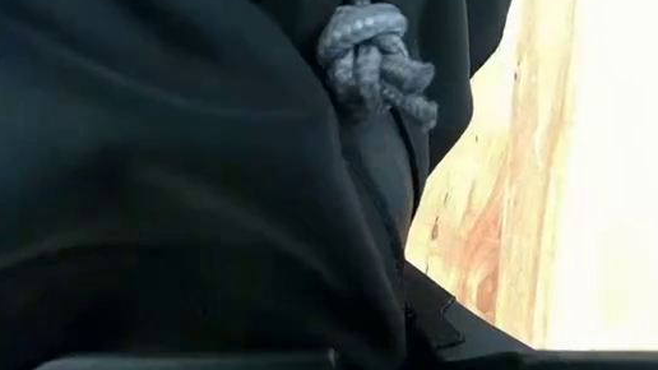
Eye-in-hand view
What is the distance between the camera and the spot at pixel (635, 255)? The spot at pixel (635, 255) sits about 0.193 m away.
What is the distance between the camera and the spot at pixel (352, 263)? The spot at pixel (352, 263) sits about 0.061 m away.
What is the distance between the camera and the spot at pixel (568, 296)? The spot at pixel (568, 296) sits about 0.184 m away.
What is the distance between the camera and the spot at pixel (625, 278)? The spot at pixel (625, 278) sits about 0.190 m away.
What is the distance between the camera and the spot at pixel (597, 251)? The spot at pixel (597, 251) sits about 0.191 m away.
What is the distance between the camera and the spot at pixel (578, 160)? The spot at pixel (578, 160) sits about 0.200 m away.
